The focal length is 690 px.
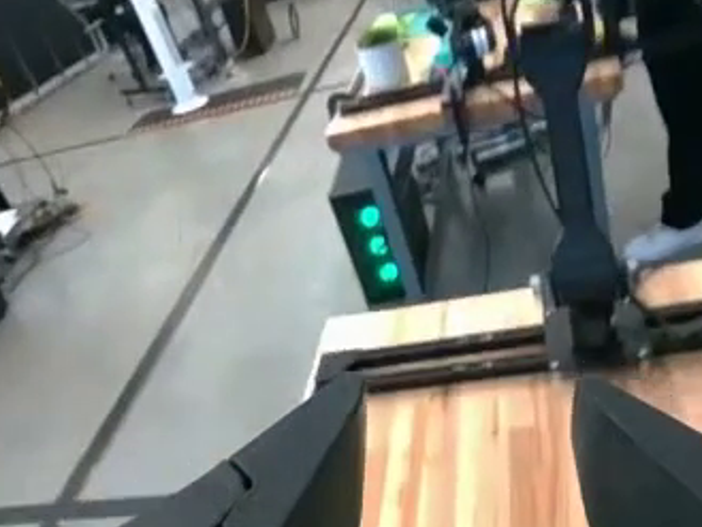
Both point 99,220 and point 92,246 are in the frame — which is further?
point 99,220

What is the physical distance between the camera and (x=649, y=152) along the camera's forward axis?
3.048 meters

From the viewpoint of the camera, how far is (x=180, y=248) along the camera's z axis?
378.7 centimetres

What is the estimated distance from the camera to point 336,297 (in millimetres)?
2901

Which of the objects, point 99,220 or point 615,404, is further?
point 99,220

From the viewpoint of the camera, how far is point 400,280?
263.8cm

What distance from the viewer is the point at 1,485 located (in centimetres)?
253.4

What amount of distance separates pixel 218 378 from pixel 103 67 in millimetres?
5507

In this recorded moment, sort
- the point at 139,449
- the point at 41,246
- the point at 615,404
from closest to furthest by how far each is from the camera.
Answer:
the point at 615,404, the point at 139,449, the point at 41,246

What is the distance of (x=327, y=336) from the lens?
1083mm

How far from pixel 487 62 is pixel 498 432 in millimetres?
1385

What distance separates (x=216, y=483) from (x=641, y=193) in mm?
3010

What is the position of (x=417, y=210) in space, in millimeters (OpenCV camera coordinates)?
(260, -204, 2665)

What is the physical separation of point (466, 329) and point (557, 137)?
0.332 meters

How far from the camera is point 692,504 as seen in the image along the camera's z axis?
0.218 feet

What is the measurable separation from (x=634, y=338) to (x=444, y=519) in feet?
1.074

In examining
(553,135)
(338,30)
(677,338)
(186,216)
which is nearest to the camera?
(553,135)

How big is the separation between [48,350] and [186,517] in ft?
11.543

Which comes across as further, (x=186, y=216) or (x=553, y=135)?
(x=186, y=216)

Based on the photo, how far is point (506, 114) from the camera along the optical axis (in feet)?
5.854

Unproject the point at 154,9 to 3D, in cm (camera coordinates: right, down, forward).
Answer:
(-155.0, -202.6, 577.2)

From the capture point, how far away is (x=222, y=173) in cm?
454.8

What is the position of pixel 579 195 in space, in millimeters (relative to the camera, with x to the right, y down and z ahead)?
(261, -78, 771)
